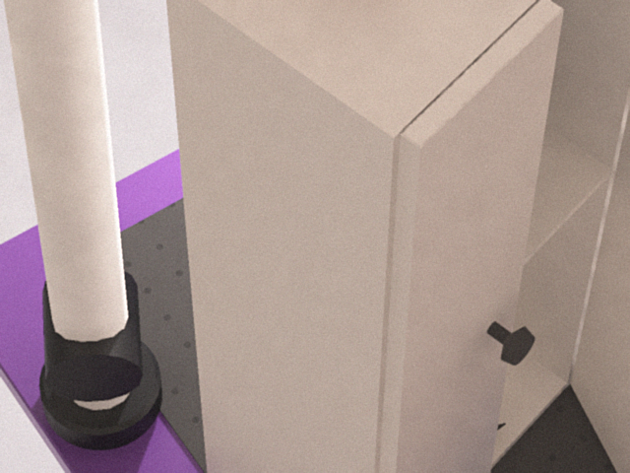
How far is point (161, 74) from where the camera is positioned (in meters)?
2.949

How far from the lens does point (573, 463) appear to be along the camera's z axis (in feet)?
5.757

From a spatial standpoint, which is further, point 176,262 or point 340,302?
point 176,262

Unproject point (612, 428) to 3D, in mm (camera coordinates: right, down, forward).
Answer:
(236, 152, 1722)

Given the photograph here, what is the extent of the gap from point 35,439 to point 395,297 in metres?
1.421

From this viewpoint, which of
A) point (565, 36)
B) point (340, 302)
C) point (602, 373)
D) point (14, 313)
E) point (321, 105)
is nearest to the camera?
point (321, 105)

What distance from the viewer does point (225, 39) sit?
121.7 centimetres

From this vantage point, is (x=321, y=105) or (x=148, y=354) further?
(x=148, y=354)

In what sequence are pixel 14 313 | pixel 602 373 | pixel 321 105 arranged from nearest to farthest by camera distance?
pixel 321 105 < pixel 602 373 < pixel 14 313

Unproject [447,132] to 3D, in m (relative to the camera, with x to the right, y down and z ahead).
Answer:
(0.072, -0.056, 1.175)

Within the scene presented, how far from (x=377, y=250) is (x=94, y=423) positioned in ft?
1.757

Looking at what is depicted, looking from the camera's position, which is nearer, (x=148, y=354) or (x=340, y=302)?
(x=340, y=302)

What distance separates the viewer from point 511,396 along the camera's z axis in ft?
5.836

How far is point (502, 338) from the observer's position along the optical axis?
145.1 centimetres

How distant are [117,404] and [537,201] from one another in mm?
421

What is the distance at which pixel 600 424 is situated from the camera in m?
1.747

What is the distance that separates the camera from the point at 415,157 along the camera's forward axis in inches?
45.93

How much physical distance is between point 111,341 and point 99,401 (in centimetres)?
9.4

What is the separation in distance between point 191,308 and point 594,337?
1.150 ft

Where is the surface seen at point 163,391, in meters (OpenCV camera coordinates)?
(-0.124, 0.128, 1.789)

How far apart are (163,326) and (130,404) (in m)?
0.101

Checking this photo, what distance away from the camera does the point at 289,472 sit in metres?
1.609

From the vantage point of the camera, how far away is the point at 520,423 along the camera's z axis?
176.6cm
